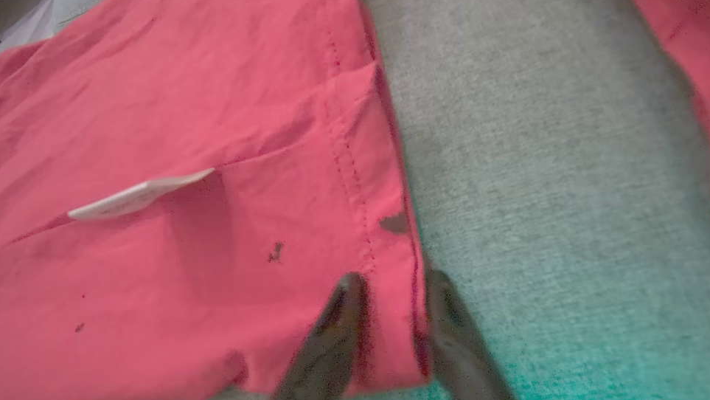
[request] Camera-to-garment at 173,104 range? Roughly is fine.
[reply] Approximately 161 mm.
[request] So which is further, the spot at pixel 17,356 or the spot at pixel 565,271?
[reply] The spot at pixel 17,356.
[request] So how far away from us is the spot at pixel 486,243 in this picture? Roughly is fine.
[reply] Approximately 95 mm.
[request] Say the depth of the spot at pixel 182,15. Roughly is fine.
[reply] Approximately 192 mm.
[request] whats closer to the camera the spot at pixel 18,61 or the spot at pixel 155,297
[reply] The spot at pixel 155,297.
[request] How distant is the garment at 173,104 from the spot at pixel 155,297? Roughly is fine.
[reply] Approximately 82 mm.
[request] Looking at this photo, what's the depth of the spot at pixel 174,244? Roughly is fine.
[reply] Approximately 125 mm.
